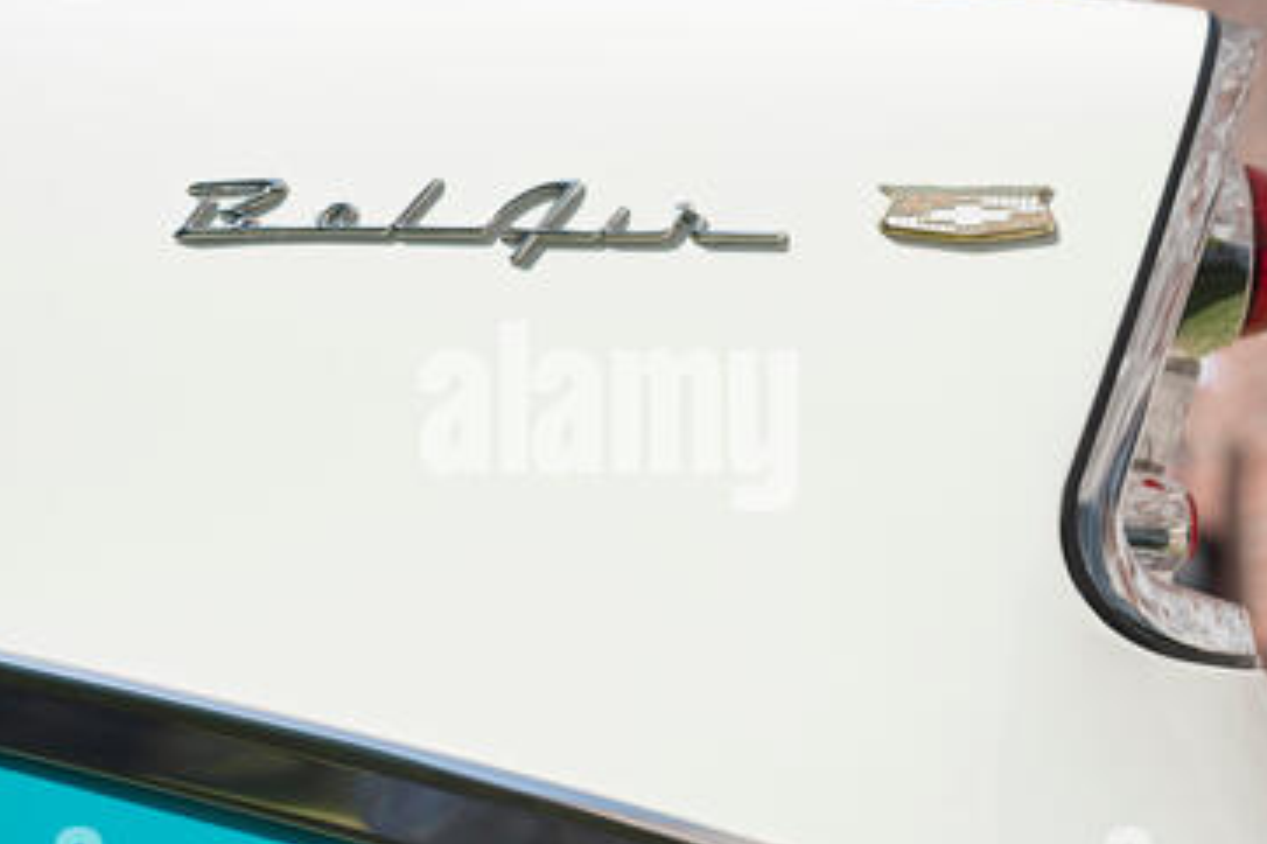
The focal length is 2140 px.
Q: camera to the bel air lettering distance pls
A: approximately 94.2 centimeters
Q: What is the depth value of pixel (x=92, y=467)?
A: approximately 93.2 centimeters
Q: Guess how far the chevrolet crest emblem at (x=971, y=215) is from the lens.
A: approximately 94.6 centimeters
